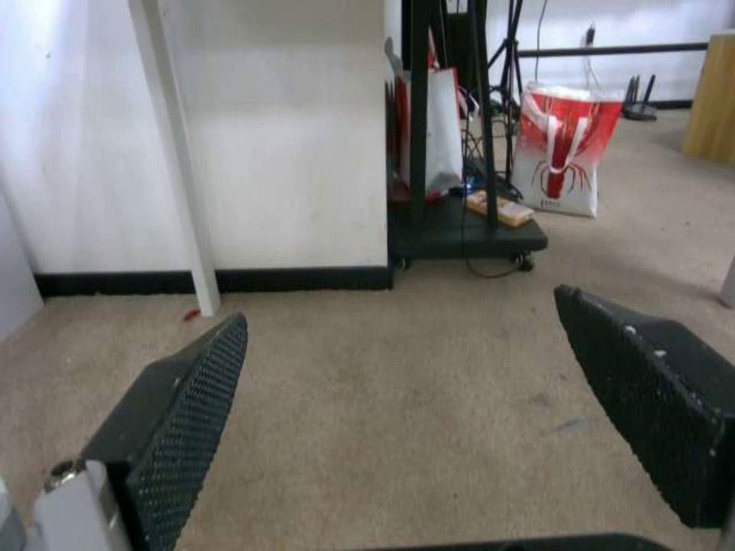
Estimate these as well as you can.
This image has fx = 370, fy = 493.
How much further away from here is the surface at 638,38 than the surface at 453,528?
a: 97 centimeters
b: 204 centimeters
b
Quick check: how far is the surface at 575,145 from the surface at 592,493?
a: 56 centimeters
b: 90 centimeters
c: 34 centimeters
b
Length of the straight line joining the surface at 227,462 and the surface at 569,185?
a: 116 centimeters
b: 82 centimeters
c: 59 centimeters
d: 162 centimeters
a
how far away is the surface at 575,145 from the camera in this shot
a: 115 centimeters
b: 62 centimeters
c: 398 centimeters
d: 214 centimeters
a
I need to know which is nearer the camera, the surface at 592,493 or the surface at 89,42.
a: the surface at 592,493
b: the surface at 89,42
a
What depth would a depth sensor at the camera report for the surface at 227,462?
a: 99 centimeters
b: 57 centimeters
b
